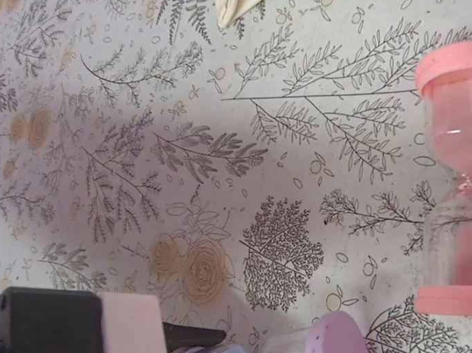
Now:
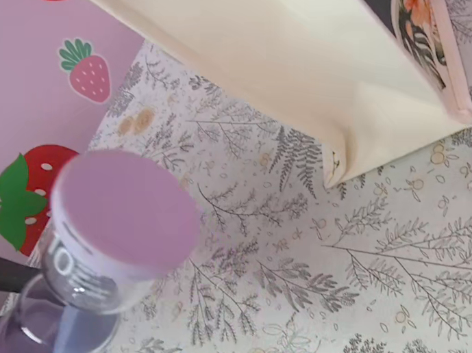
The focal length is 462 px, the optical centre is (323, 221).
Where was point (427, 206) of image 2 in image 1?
[339, 25]
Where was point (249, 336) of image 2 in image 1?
[153, 221]
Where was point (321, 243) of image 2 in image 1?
[221, 97]
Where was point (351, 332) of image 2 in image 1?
[261, 195]
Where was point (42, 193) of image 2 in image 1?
out of view
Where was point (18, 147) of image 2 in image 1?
out of view
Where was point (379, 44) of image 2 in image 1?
out of view
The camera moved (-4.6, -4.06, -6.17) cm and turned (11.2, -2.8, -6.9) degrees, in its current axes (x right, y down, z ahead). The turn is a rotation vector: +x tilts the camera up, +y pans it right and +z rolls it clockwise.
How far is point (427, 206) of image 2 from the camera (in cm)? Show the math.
In image 1: (339, 25)
Lens distortion: small, but non-square pixels can throw off triangulation
Estimated depth ~ 34.9 cm
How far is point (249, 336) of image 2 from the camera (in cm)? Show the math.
In image 1: (153, 221)
Lens distortion: small, but non-square pixels can throw off triangulation
Estimated depth ~ 39.4 cm
